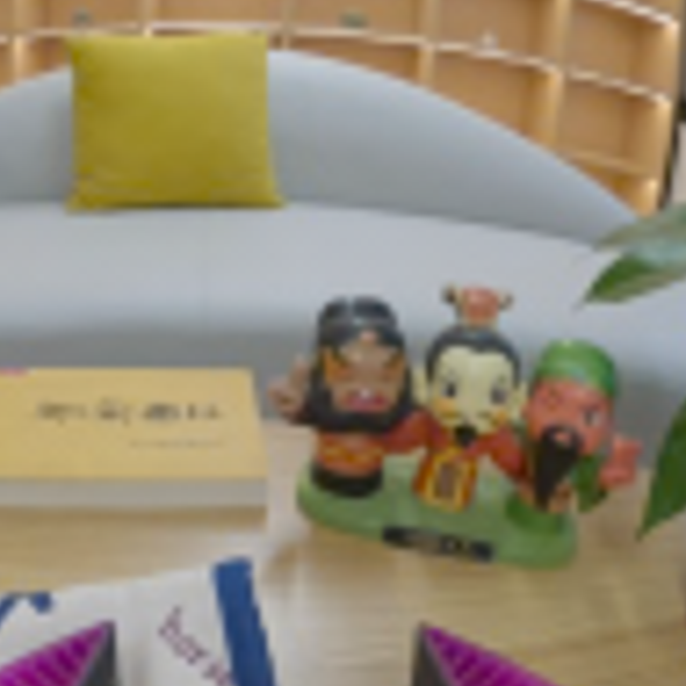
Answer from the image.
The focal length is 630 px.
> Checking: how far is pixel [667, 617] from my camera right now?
Roughly 31.2 cm.
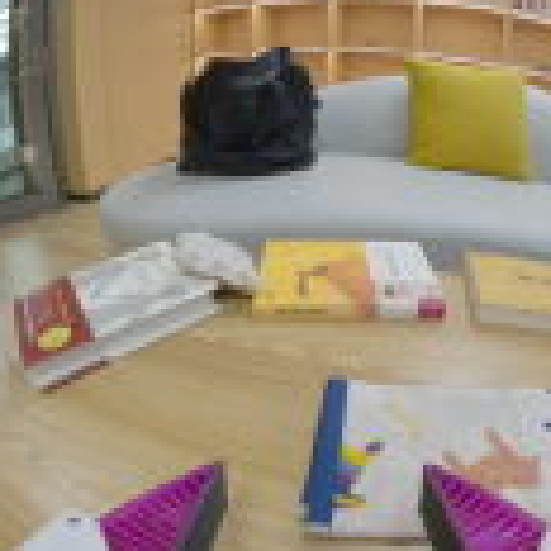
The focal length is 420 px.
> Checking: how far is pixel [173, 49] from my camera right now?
Roughly 247.8 cm.
